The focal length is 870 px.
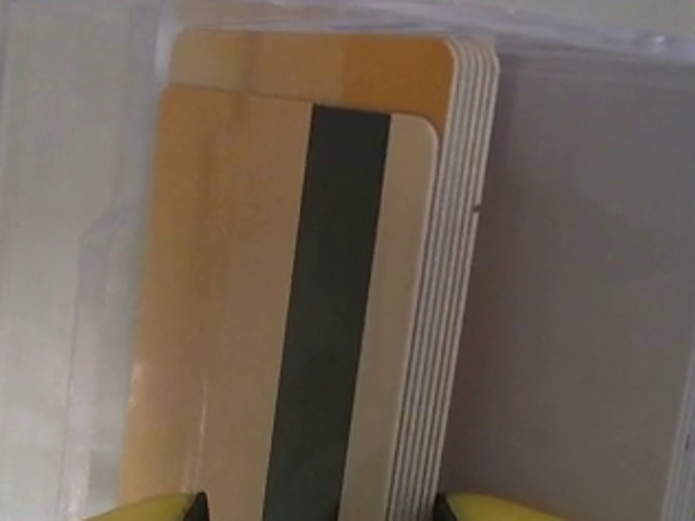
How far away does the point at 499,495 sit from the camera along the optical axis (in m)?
0.089

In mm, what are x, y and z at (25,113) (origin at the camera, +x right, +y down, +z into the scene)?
(-46, -21, 121)

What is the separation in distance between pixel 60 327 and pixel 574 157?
80 millimetres

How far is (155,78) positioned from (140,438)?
2.03 inches

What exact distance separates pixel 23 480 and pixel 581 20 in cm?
11.7

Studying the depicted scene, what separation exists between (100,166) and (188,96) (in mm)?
28

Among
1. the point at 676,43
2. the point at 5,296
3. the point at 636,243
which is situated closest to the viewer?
the point at 636,243

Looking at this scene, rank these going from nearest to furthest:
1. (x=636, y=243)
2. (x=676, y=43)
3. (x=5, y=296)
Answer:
(x=636, y=243) < (x=5, y=296) < (x=676, y=43)

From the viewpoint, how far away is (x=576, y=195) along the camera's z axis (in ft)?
0.283

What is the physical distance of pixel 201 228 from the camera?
0.103 metres

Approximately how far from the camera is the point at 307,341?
91 mm

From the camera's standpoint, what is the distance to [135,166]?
0.419 feet

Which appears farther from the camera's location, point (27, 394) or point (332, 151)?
point (27, 394)

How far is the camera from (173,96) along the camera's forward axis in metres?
0.106

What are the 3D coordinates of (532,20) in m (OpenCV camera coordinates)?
(0.031, -0.040, 0.144)

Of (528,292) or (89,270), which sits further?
(89,270)

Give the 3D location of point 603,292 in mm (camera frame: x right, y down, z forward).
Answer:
(25, 3, 86)

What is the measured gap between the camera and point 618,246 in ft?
0.279

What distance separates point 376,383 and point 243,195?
1.06 inches

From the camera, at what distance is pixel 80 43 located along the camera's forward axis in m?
0.121

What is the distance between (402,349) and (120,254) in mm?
61

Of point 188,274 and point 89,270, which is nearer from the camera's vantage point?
point 188,274

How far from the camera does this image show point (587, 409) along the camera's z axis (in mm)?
86
